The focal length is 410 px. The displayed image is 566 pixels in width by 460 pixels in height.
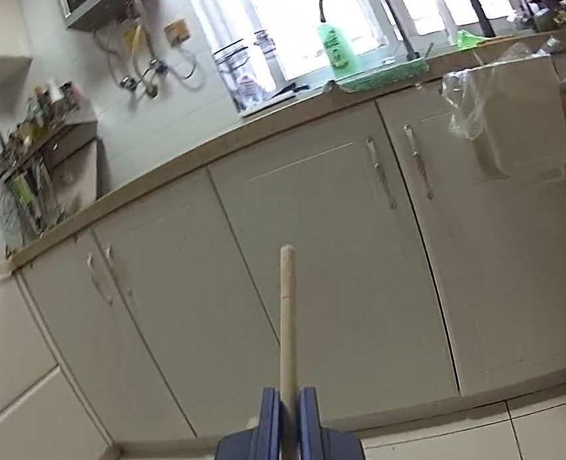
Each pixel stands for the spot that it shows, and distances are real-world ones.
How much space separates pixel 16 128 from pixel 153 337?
126.1cm

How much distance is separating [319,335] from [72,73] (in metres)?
1.476

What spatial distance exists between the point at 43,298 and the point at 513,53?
1.352 m

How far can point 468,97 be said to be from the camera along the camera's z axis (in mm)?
601

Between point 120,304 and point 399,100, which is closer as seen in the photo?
point 399,100

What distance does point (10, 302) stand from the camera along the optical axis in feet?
3.414

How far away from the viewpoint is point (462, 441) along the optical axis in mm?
777

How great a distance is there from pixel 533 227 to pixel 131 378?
109.5 cm

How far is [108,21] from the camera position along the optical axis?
1.383m

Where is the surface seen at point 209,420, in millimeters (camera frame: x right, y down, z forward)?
(-208, 525, 1041)

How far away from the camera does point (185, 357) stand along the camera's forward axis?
1003mm

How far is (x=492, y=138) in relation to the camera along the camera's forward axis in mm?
591

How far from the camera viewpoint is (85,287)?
103.4 cm

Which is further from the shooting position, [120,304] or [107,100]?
[107,100]

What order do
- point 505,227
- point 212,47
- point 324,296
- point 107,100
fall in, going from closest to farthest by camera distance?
1. point 505,227
2. point 324,296
3. point 212,47
4. point 107,100

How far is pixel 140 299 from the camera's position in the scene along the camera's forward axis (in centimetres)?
99.4

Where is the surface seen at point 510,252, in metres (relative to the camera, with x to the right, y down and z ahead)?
(0.444, 0.028, 0.715)

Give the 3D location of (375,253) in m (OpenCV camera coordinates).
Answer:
(0.185, 0.044, 0.809)

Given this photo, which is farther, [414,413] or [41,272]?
[41,272]

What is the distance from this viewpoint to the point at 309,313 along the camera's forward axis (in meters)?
0.880

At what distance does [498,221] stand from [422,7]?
93.7 centimetres

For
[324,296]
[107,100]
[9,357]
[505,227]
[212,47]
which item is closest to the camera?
[505,227]

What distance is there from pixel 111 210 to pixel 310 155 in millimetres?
503
